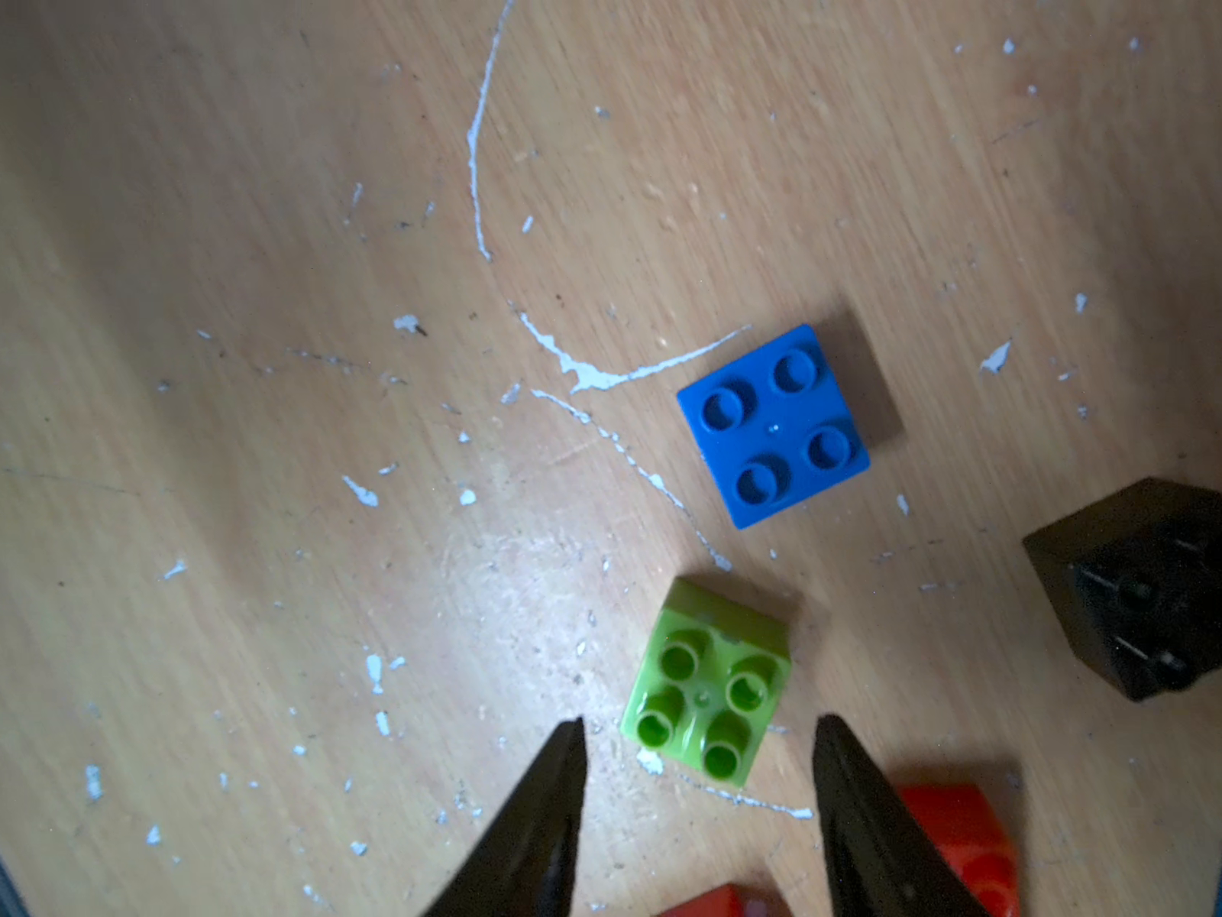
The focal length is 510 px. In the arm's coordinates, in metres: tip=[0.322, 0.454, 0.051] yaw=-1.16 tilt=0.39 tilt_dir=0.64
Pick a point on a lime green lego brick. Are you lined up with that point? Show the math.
Lime green lego brick: at (714, 666)
Going straight down, the gripper lands at: (698, 685)
Offset right in the image ~ 0.004 m
Offset up in the image ~ 0.005 m
Image right, in the arm's axes = (cos(yaw), sin(yaw)) = (cos(-1.16), sin(-1.16)) = (0.399, -0.917)
Image up, in the arm's axes = (-sin(yaw), cos(yaw)) = (0.917, 0.399)
Move = offset right * image right + offset up * image up = 0.004 * (0.399, -0.917) + 0.005 * (0.917, 0.399) = (0.006, -0.002) m
Goal = tip + move = (0.322, 0.454) + (0.006, -0.002) = (0.328, 0.452) m
Distance to move = sqrt(0.006**2 + (-0.002)**2) = 0.006 m
Lined up (within 0.02 m)? 0.006 < 0.02, so yes
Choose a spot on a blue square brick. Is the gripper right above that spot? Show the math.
Blue square brick: at (771, 422)
Going straight down, the gripper lands at: (698, 685)
Offset right in the image ~ 0.016 m
Offset up in the image ~ 0.056 m
Image right, in the arm's axes = (cos(yaw), sin(yaw)) = (cos(-1.16), sin(-1.16)) = (0.399, -0.917)
Image up, in the arm's axes = (-sin(yaw), cos(yaw)) = (0.917, 0.399)
Move = offset right * image right + offset up * image up = 0.016 * (0.399, -0.917) + 0.056 * (0.917, 0.399) = (0.058, 0.008) m
Goal = tip + move = (0.322, 0.454) + (0.058, 0.008) = (0.380, 0.462) m
Distance to move = sqrt(0.058**2 + 0.008**2) = 0.059 m
Lined up (within 0.02 m)? 0.059 >= 0.02, so no
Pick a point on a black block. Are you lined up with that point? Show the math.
Black block: at (1147, 571)
Going straight down, the gripper lands at: (698, 685)
Offset right in the image ~ 0.091 m
Offset up in the image ~ 0.028 m
Image right, in the arm's axes = (cos(yaw), sin(yaw)) = (cos(-1.16), sin(-1.16)) = (0.399, -0.917)
Image up, in the arm's axes = (-sin(yaw), cos(yaw)) = (0.917, 0.399)
Move = offset right * image right + offset up * image up = 0.091 * (0.399, -0.917) + 0.028 * (0.917, 0.399) = (0.062, -0.072) m
Goal = tip + move = (0.322, 0.454) + (0.062, -0.072) = (0.384, 0.382) m
Distance to move = sqrt(0.062**2 + (-0.072)**2) = 0.095 m
Lined up (within 0.02 m)? 0.095 >= 0.02, so no
